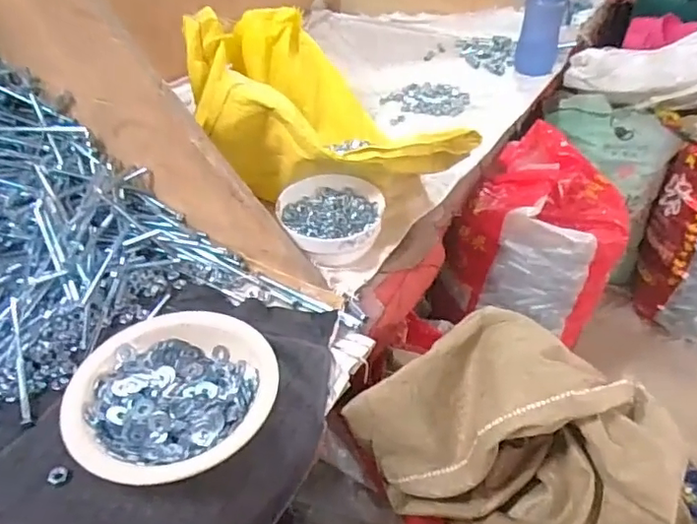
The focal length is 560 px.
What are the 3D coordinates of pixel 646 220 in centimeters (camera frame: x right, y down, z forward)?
(71.3, -10.0, 134.5)

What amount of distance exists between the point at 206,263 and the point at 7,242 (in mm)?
238

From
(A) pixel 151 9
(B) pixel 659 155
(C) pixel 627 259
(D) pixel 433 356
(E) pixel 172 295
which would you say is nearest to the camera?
(D) pixel 433 356

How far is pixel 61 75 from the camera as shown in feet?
2.457

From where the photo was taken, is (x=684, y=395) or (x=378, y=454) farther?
(x=684, y=395)

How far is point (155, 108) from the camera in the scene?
66.4cm

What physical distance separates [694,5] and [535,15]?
673mm

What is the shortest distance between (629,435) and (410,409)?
0.655 ft

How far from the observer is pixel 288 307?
638mm

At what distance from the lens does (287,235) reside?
639mm

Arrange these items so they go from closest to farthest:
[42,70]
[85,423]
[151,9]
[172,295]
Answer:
[85,423]
[172,295]
[42,70]
[151,9]

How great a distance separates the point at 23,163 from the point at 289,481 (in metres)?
0.569

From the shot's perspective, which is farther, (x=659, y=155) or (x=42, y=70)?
(x=659, y=155)

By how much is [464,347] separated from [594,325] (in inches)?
36.69

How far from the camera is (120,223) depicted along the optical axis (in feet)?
2.253

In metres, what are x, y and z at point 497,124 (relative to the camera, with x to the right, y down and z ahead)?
(0.281, -0.259, 1.060)

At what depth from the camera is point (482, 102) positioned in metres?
1.131

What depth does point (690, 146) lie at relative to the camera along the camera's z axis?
118.4cm

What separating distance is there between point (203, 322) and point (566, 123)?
1019mm

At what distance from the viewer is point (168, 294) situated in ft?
2.119

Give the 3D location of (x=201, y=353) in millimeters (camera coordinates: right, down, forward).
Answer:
(-142, 88, 544)

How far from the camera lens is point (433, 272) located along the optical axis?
715 mm
